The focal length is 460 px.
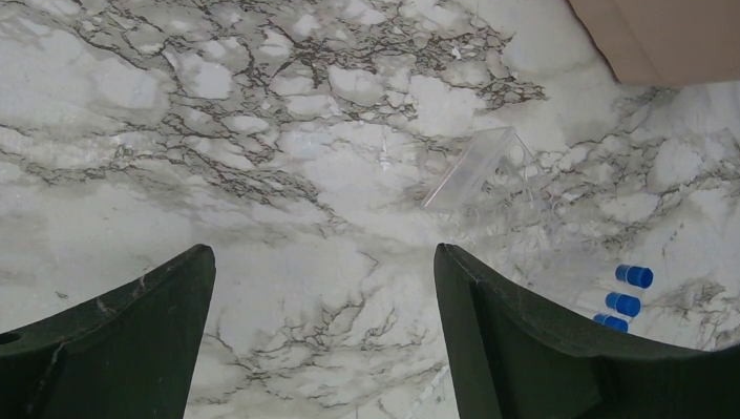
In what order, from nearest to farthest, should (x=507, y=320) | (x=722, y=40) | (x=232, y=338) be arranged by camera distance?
(x=507, y=320)
(x=232, y=338)
(x=722, y=40)

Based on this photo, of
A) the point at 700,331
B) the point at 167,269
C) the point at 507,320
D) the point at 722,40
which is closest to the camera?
the point at 507,320

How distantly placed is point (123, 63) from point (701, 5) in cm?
34.1

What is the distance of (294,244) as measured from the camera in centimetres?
28.2

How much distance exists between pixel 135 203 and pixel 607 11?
13.61 inches

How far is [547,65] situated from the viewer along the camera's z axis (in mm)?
363

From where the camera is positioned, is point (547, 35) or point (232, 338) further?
point (547, 35)

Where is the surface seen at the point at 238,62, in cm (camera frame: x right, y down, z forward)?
(-7.7, -8.6, 26.0)

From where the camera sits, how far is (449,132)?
32.7cm

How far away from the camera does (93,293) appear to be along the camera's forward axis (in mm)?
235

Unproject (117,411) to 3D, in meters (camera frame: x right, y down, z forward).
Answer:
(-0.047, 0.037, 0.082)

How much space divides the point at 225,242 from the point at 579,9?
0.313 metres

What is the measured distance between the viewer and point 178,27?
245 mm

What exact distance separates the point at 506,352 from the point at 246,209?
0.206 meters

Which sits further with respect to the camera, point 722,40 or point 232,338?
point 722,40

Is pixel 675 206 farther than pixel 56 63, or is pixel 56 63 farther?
pixel 675 206

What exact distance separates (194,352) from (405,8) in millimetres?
262

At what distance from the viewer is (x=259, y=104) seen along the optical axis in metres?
0.267

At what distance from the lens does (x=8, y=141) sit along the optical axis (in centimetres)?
21.4

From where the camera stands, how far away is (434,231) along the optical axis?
326mm

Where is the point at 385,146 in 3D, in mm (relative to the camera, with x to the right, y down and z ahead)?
(10, -42, 305)

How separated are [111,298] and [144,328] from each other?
0.034 ft

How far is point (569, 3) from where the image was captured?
1.176ft
